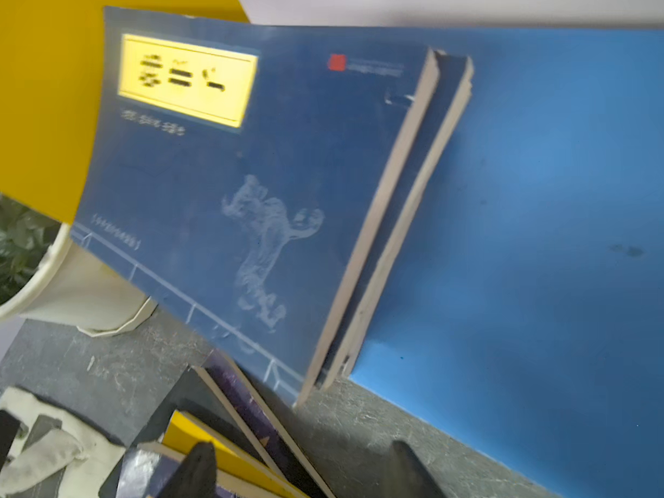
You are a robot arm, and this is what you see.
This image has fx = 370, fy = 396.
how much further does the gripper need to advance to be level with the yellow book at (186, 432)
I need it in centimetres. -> 14.7 centimetres in the pointing direction.
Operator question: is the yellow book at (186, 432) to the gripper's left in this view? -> yes
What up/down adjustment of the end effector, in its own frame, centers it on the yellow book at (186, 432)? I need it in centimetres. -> The gripper should go 17.1 centimetres down.
